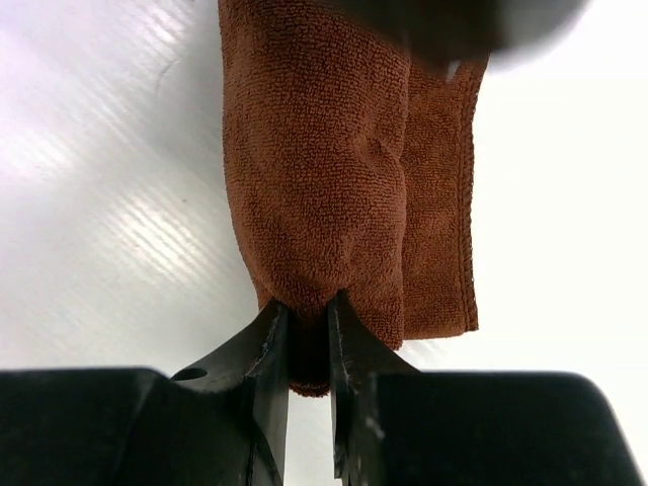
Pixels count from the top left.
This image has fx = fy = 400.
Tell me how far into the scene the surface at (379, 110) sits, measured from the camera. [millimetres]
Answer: About 126 mm.
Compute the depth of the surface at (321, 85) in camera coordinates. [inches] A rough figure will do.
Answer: It's about 4 in away.
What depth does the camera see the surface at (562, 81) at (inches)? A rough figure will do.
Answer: It's roughly 7 in from the lens.
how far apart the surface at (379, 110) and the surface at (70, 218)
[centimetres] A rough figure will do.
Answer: Roughly 14 cm in a straight line.
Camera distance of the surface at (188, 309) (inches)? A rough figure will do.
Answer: Depth: 7 in.
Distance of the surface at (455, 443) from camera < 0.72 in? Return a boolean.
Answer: false
